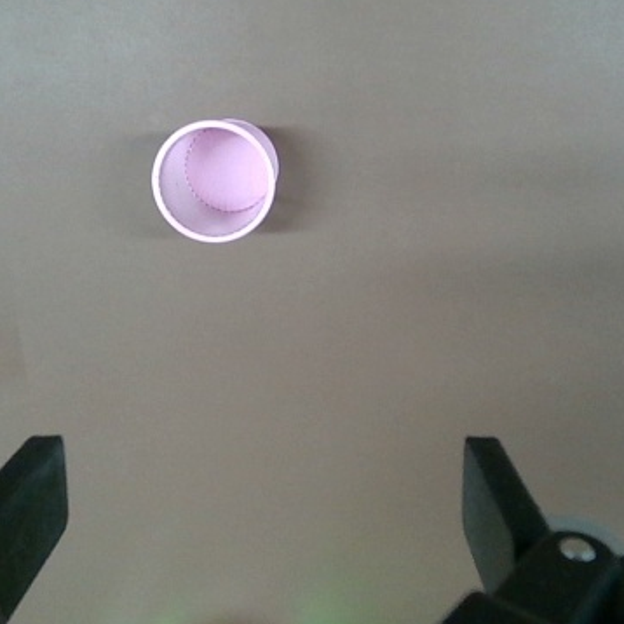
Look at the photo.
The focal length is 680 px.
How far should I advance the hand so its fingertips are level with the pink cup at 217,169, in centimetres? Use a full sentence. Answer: For the fingertips to be even with the pink cup at 217,169, the arm must advance 42.3 centimetres.
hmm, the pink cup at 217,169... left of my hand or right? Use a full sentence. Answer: Relative to the end effector, the pink cup at 217,169 falls on the left.
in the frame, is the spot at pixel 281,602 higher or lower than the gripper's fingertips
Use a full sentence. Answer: In the frame, the spot at pixel 281,602 appears lower than the gripper's fingertips.
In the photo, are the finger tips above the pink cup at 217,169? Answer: No.
